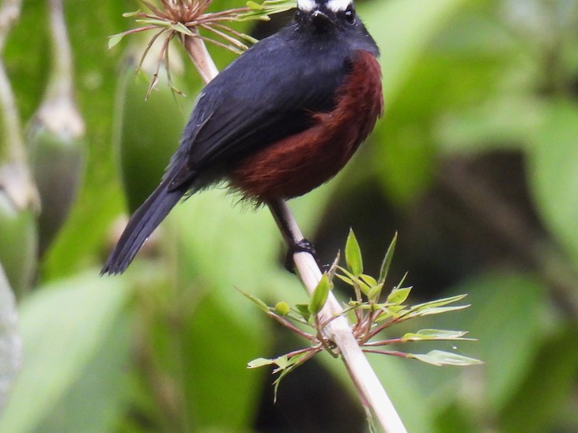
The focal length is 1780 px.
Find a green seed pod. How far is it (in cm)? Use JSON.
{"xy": [57, 162], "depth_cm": 58.9}
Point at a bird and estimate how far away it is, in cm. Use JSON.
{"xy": [275, 118], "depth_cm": 58.8}
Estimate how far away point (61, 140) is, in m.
0.590
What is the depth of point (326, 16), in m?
0.603
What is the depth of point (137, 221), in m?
0.556
